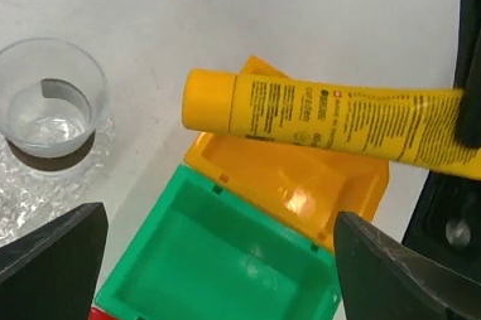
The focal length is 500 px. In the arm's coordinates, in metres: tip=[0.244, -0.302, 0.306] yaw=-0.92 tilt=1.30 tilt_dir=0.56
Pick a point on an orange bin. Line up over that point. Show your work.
Orange bin: pixel (301, 184)
Spot straight below the gripper: (128, 313)
Offset right in the picture ≈ 0.156 m
Offset up in the picture ≈ 0.127 m
Picture right, in the arm's axes = (cos(yaw), sin(yaw)) = (cos(-0.92), sin(-0.92)) = (0.606, -0.796)
Picture up, in the arm's axes = (-sin(yaw), cos(yaw)) = (0.796, 0.606)
Move = offset right × picture right + offset up × picture up = 0.156 × (0.606, -0.796) + 0.127 × (0.796, 0.606) = (0.196, -0.047) m
New position = tip + move = (0.244, -0.302) + (0.196, -0.047) = (0.440, -0.349) m
Length of the move = √(0.196² + (-0.047)²) = 0.202 m
Already lined up (within 0.02 m)? 0.202 ≥ 0.02, so no
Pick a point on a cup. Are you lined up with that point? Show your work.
Cup: pixel (42, 87)
Spot straight below the gripper: (128, 313)
Offset right in the picture ≈ -0.087 m
Offset up in the picture ≈ 0.160 m
Picture right, in the arm's axes = (cos(yaw), sin(yaw)) = (cos(-0.92), sin(-0.92)) = (0.606, -0.796)
Picture up, in the arm's axes = (-sin(yaw), cos(yaw)) = (0.796, 0.606)
Move = offset right × picture right + offset up × picture up = -0.087 × (0.606, -0.796) + 0.160 × (0.796, 0.606) = (0.075, 0.166) m
New position = tip + move = (0.244, -0.302) + (0.075, 0.166) = (0.319, -0.136) m
Length of the move = √(0.075² + 0.166²) = 0.182 m
Lined up (within 0.02 m)? 0.182 ≥ 0.02, so no
